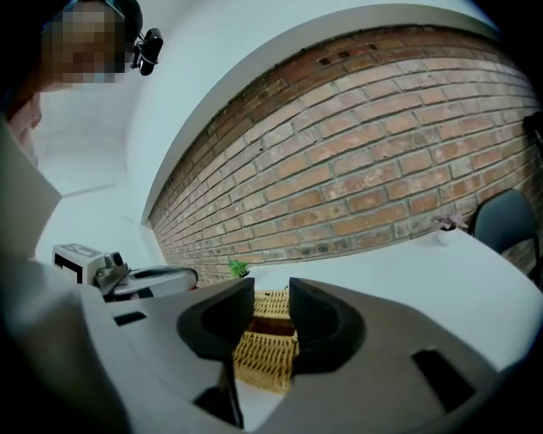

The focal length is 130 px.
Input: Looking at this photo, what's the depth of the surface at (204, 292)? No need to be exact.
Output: roughly 3 inches
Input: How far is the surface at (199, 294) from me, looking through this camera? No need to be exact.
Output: roughly 3 inches
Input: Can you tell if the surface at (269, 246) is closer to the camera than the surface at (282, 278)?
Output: no
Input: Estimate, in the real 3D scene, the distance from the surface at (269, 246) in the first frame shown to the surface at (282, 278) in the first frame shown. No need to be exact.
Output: roughly 5 inches
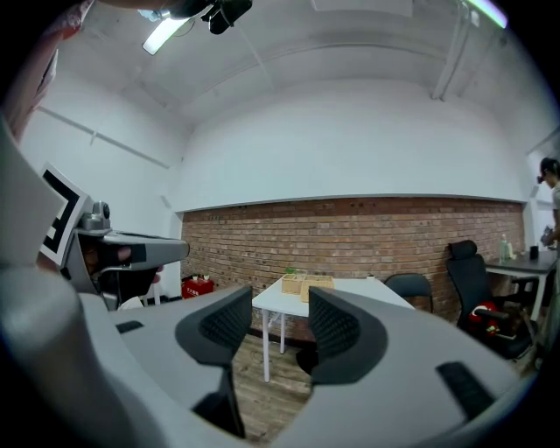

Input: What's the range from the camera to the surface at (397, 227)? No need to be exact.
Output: roughly 35 inches
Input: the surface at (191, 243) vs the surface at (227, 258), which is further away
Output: the surface at (191, 243)
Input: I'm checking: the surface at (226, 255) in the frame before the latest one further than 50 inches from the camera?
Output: no
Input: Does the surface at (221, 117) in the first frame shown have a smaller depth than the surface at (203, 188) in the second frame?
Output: yes
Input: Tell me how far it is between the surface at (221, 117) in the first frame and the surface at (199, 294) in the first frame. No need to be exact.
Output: roughly 25 inches
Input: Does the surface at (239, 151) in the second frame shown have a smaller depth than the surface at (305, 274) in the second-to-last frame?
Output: no
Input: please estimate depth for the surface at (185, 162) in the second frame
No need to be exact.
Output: roughly 70 inches
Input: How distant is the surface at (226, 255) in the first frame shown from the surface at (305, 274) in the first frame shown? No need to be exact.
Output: roughly 18 inches
